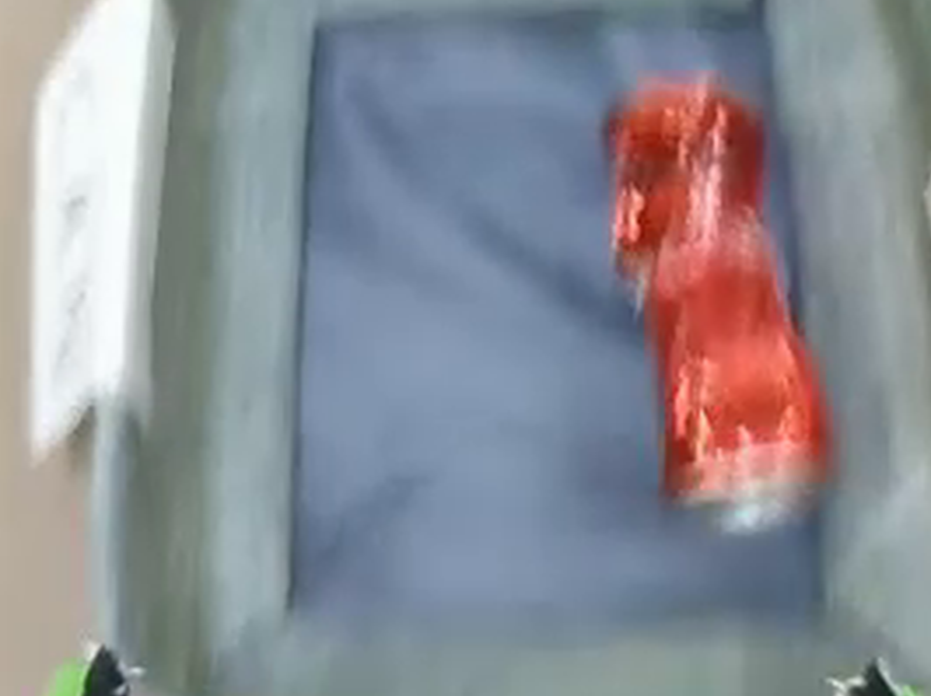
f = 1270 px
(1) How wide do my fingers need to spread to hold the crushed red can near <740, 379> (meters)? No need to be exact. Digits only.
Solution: 0.04
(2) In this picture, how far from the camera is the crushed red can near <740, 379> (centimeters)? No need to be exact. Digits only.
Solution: 34
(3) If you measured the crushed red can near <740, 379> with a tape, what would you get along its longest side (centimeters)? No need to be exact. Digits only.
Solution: 13
